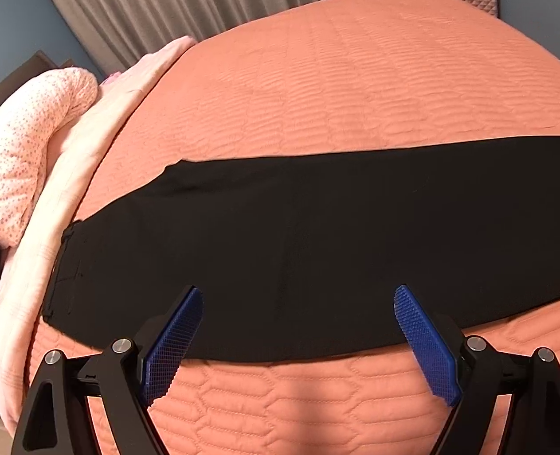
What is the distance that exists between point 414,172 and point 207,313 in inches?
9.39

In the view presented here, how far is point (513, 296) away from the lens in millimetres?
147

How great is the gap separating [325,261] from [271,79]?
0.40m

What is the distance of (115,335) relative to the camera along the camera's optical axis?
262mm

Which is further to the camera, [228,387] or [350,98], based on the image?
[350,98]

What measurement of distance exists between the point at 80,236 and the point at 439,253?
543mm

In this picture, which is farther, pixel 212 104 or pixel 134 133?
pixel 134 133

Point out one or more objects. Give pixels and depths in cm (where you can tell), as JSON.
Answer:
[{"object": "orange quilted bed", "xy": [365, 86], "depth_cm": 35.4}, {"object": "folded pink blanket", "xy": [33, 166]}]

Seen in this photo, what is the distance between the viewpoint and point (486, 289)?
160 mm

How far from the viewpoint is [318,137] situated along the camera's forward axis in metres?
0.32

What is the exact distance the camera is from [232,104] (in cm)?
45.9

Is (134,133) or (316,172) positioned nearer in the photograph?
(316,172)

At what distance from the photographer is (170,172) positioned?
36.3 cm

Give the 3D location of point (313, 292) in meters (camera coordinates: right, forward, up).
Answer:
(0.026, 0.215, -0.052)

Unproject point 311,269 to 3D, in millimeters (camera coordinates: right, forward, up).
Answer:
(26, 227, -35)

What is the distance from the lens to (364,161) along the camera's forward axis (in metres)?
0.27

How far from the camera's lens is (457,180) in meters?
0.22

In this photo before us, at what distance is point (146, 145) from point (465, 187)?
560mm
